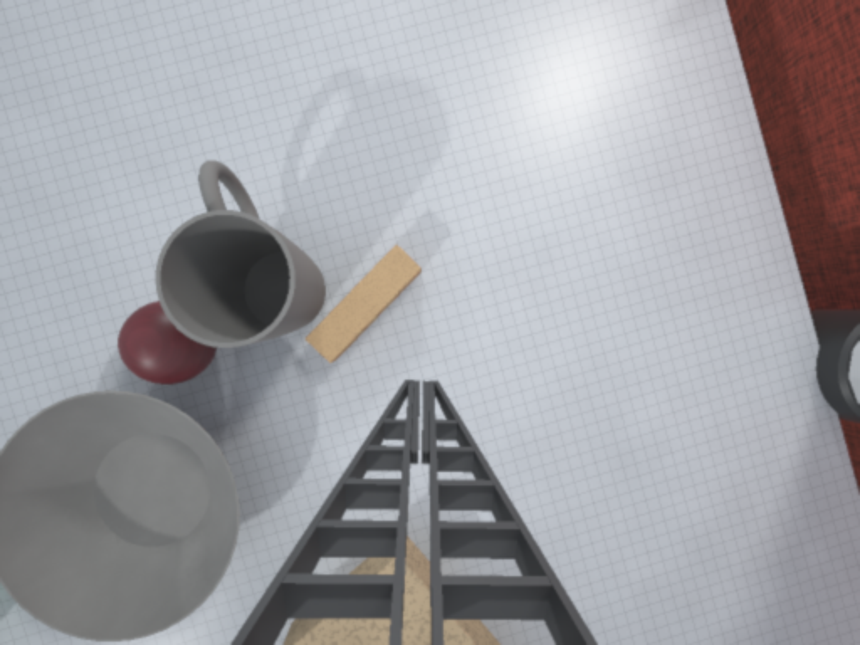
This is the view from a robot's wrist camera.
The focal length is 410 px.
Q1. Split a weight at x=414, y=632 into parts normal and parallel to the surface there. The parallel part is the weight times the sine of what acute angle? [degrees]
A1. 0 deg.

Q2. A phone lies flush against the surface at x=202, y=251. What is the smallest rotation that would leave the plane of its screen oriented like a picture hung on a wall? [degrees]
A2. 2 deg.

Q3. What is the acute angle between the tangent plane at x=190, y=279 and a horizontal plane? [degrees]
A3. 88 deg.

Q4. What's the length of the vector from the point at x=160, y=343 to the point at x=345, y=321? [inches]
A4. 4 inches.

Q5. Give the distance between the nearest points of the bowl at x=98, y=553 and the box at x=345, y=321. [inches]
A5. 3 inches.

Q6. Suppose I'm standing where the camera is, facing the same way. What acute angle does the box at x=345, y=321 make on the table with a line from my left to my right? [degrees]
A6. 46 deg.

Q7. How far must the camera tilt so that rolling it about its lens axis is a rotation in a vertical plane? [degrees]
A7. 88 deg.

